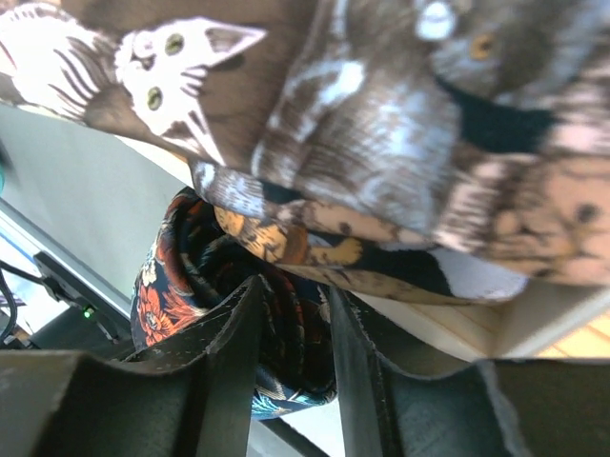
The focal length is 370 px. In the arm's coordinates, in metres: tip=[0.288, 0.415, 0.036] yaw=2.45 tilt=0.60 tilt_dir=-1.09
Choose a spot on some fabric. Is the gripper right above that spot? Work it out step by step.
Fabric: at (193, 267)
Spot straight below the gripper: (295, 282)
Offset right in the picture ~ -0.022 m
Offset up in the picture ~ 0.020 m
Picture right, in the arm's axes = (cos(yaw), sin(yaw)) = (cos(2.45), sin(2.45)) = (-0.770, 0.638)
Picture up, in the arm's axes = (-sin(yaw), cos(yaw)) = (-0.638, -0.770)
Move = offset right * picture right + offset up * picture up = -0.022 * (-0.770, 0.638) + 0.020 * (-0.638, -0.770) = (0.004, -0.029) m
Goal = tip + move = (0.288, 0.415) + (0.004, -0.029) = (0.292, 0.386) m
Distance to move = sqrt(0.004**2 + (-0.029)**2) = 0.029 m
Lined up (within 0.02 m)? 0.029 >= 0.02, so no
